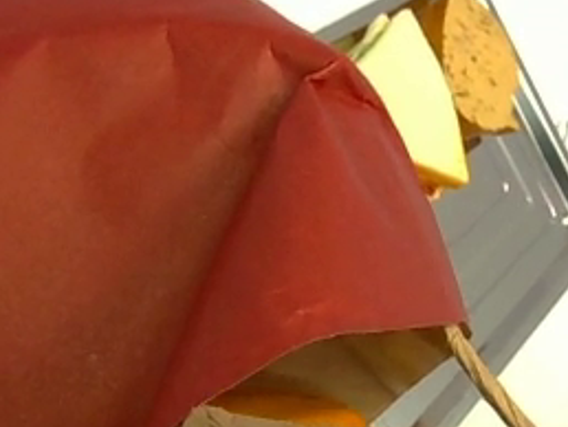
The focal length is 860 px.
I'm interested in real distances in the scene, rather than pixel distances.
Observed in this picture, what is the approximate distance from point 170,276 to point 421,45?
1.482 ft

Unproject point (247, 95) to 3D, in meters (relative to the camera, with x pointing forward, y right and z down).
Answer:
(0.165, -0.007, -0.021)

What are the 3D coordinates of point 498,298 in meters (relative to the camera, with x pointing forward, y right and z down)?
(0.635, 0.153, 0.062)

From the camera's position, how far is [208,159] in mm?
158

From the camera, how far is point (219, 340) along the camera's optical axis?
126 mm

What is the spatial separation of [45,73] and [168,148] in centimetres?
2.8

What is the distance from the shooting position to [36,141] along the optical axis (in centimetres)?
15.6

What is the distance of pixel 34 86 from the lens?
0.161 meters

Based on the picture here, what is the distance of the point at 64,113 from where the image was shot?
6.30 inches

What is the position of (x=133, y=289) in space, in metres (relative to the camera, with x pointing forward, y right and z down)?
(0.146, -0.026, 0.013)

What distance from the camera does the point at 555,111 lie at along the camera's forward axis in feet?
2.536

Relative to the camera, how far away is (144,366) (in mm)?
141

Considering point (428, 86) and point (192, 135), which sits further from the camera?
point (428, 86)

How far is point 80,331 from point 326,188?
0.048m

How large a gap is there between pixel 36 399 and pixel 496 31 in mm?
616

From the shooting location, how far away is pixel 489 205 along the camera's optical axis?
662 mm

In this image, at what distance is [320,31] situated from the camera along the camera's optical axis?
57.6 centimetres
